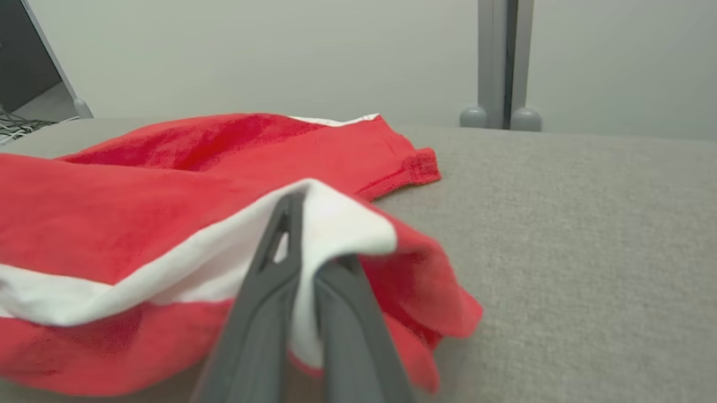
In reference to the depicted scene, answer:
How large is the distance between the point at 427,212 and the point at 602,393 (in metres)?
0.134

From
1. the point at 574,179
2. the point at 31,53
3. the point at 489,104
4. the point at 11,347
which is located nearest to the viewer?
the point at 11,347

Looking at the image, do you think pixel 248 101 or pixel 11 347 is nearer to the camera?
pixel 11 347

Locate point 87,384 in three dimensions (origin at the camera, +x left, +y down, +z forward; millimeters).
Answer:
(103, 71, 157)

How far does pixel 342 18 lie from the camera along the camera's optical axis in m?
0.655

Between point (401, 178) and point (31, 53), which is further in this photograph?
point (31, 53)

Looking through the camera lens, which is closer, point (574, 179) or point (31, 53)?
point (574, 179)

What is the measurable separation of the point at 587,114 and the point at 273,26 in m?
0.494

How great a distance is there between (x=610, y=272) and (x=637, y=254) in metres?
0.022

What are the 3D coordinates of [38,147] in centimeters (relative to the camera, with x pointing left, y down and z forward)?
(40.3, -6.7, 50.0)

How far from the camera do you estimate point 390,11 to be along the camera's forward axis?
24.50 inches

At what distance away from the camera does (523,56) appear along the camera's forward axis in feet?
1.977

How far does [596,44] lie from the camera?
55.9cm

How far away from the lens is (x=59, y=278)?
0.500 feet

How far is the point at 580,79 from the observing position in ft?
1.944

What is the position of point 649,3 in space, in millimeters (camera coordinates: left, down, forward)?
(-331, -227, 512)

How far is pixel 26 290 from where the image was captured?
149 mm

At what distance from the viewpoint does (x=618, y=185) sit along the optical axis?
29.2 cm

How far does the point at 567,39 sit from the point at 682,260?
1.391 ft

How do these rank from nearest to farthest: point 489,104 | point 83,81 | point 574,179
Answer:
point 574,179 → point 489,104 → point 83,81

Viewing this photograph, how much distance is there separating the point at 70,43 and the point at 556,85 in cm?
102.4

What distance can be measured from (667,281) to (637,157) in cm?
13.1

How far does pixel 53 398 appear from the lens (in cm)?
20.6
